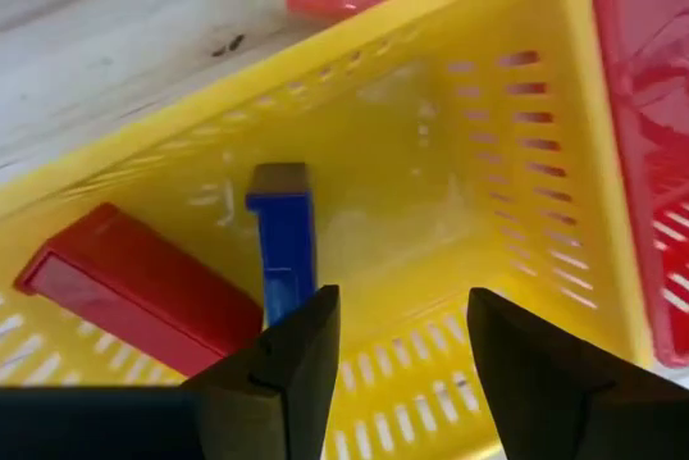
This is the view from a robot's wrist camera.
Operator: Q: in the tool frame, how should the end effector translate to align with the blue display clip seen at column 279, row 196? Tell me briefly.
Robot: 3.2 cm left and 2.8 cm up.
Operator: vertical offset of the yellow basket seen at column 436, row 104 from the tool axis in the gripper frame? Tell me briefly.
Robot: The gripper should go 4.7 cm up.
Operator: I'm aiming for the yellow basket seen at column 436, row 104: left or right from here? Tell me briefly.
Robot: Confirmed: right.
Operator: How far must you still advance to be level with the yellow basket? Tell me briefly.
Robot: 4.4 cm from the fingertips.
